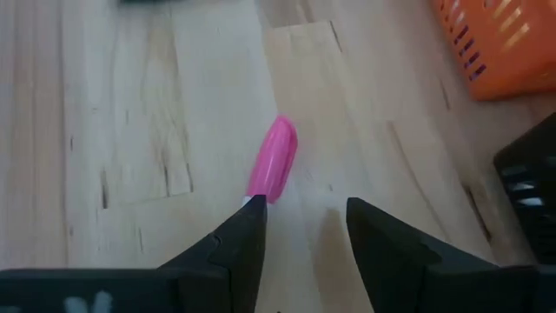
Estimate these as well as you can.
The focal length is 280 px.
> Depth of the pink-capped marker at (271,163) from the viewer?
I'd estimate 10 cm.
> Length of the straight line joining the pink-capped marker at (271,163) and the spot at pixel (432,69)?
About 9 cm apart.
> distance camera the spot at pixel (247,116)
About 11 cm.
> What is the distance between the camera and the spot at pixel (432,69)?
About 13 cm from the camera.
> If I drew a straight line from the spot at pixel (261,132) to the spot at pixel (247,116), how long would it be?
It's about 1 cm.
